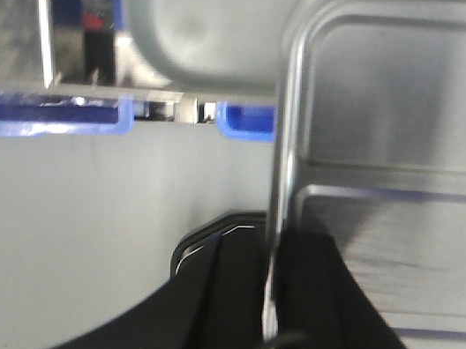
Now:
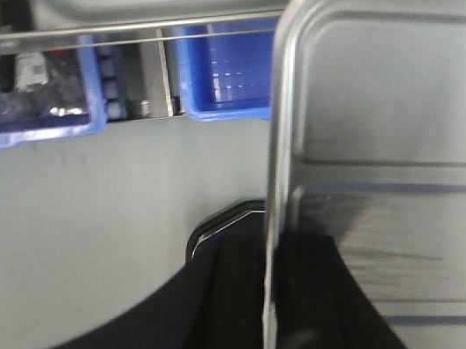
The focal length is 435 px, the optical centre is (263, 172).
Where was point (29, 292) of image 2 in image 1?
[18, 303]
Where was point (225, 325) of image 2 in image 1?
on the gripper
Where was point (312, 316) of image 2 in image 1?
on the gripper
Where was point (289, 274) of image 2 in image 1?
on the gripper
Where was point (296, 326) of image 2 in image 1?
on the gripper
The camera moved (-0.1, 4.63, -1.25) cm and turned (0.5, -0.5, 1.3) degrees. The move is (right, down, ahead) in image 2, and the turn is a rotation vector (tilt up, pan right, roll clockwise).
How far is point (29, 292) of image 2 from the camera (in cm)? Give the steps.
In image 1: (18, 303)
Lens distortion: small
With the camera's turn undone = (18, 303) rotated by (-0.5, 0.5, -1.3) degrees = (25, 312)
Parallax in y = 312 - 292 = 20 px
Pixels from centre = 312 - 172 = 140 px
Depth = (focal length * move down - pixels from centre * move ahead) / parallax = (435 * 4.63 - 140 * (-1.25)) / 20 = (2014.05 - (-175)) / 20 = 2189.05 / 20 = 109.5 cm
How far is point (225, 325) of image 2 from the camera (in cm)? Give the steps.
In image 1: it moves with the camera, so can't triangulate
Depth by eye ≈ 7.9 cm
